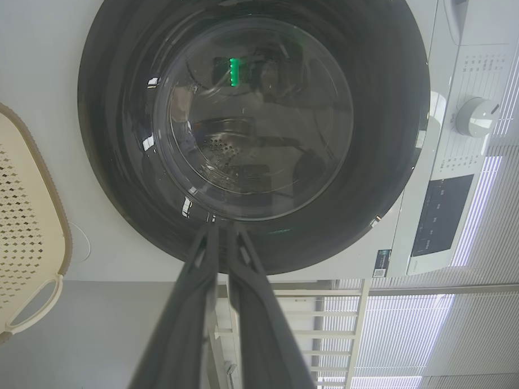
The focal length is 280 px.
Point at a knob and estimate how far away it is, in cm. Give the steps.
Location: (474, 115)
Opposite edges: (472, 137), (481, 98)
Span in pixels = √((481 - 472)² + (137 - 98)²) = 40 px
Physical span ≈ 5.4 cm
Depth = focal length × physical span / span in pixels = 280 × 5.4 / 40 = 37.8 cm
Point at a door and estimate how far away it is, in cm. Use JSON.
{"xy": [118, 152], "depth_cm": 40.4}
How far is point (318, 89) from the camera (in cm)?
38.2
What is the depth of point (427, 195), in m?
0.439
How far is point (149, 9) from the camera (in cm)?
32.7
